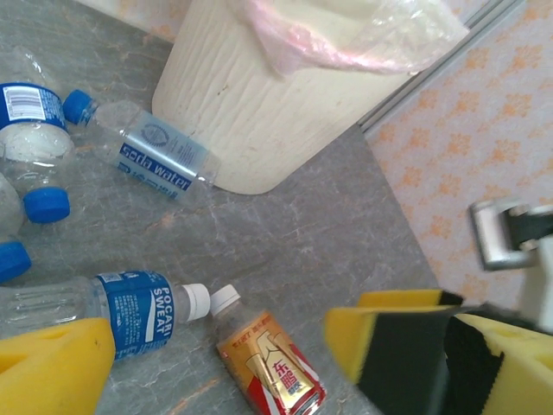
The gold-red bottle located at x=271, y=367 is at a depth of 282 mm.
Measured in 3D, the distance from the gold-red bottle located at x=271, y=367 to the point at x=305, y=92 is 247 mm.
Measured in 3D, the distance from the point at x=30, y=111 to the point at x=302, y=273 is 339 mm.
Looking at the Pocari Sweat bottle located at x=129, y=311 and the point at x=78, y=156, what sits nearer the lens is the Pocari Sweat bottle located at x=129, y=311.
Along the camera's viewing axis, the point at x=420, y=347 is 142 mm out.
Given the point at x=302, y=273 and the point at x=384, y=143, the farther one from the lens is the point at x=384, y=143.
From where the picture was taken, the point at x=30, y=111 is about 273 mm away.
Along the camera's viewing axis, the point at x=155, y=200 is 370 mm out.
